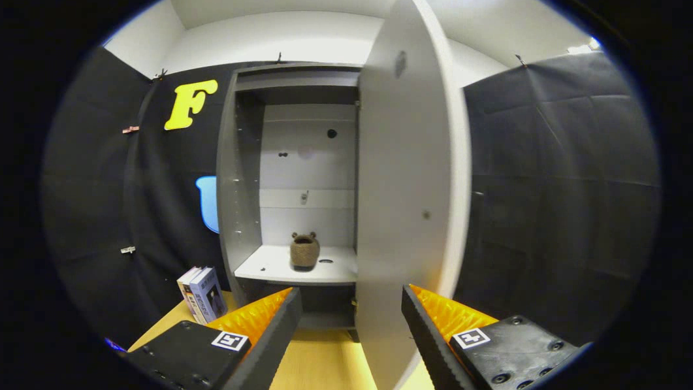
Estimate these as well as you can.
### Nearer to camera: the brown shoe at pixel (304,250), or pixel (258,204)?
The brown shoe at pixel (304,250).

### Judge whether the shoe cabinet at pixel (237,178) lies more than 90cm away from the camera. (yes/no)
No.

### How far does pixel (257,63) lie from the point of view of this shot (centimeters)?
About 81cm.

